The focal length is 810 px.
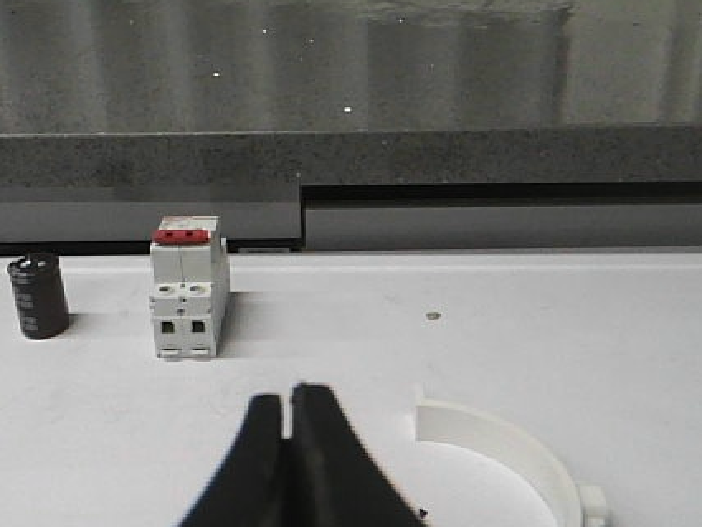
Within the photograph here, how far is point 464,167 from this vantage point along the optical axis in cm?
54.1

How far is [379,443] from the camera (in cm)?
40.7

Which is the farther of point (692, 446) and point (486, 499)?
point (692, 446)

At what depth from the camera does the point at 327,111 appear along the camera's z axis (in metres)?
0.571

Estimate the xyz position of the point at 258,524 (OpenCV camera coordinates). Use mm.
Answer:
(-9, 25, 80)

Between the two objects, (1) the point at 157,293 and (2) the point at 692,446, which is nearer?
(2) the point at 692,446

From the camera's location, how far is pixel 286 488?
3.48 inches

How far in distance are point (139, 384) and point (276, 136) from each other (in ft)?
0.610

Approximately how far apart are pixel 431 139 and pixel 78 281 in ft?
0.848

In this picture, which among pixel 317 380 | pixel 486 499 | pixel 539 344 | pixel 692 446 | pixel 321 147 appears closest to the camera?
pixel 486 499

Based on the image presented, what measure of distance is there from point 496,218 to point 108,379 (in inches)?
11.42

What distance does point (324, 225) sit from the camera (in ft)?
1.924

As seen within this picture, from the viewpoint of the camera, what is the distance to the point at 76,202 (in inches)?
22.53

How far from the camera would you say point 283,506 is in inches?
3.39

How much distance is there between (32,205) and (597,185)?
1.318 feet

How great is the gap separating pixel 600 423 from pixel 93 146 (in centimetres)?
35.3

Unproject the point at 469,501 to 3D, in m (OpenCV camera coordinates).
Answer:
(0.052, 0.105, 0.374)

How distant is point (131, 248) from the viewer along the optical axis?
591 mm

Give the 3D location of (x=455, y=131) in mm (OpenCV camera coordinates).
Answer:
(67, -86, 530)

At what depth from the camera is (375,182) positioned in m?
0.545

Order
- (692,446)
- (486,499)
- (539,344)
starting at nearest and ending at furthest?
(486,499) → (692,446) → (539,344)

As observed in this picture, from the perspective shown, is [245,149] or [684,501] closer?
[684,501]

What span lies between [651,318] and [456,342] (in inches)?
4.77
